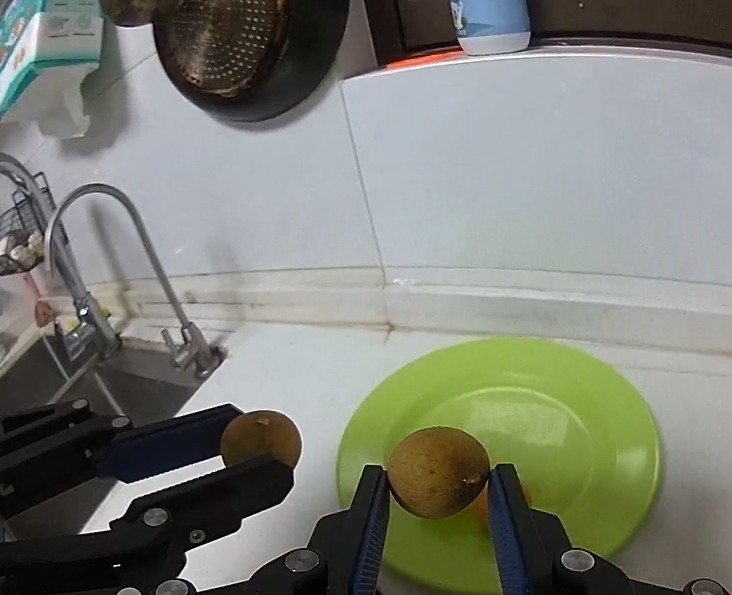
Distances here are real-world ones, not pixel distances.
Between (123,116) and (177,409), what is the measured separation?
364 mm

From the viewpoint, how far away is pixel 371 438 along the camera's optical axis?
0.974 ft

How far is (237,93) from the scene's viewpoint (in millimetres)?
344

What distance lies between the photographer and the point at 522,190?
321mm

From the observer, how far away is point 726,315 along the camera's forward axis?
0.267 metres

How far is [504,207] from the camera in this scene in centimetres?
33.7

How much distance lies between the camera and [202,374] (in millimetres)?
468

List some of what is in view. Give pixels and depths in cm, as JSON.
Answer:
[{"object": "sink", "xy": [94, 381], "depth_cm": 56.8}, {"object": "green plate", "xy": [582, 411], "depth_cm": 27.2}]

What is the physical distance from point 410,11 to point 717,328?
38.1 cm

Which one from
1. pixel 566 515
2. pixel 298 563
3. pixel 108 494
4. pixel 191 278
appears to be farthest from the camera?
pixel 191 278

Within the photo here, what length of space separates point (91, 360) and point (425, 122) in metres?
0.621

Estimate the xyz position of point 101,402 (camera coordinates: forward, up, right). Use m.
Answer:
(0.508, -0.124, -0.362)

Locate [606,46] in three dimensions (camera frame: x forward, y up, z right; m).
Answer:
(0.265, 0.203, 0.172)

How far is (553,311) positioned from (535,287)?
0.085 feet

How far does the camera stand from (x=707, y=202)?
250mm

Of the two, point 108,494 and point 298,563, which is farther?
point 108,494

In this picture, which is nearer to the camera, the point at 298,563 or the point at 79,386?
the point at 298,563

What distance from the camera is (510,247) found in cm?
35.2
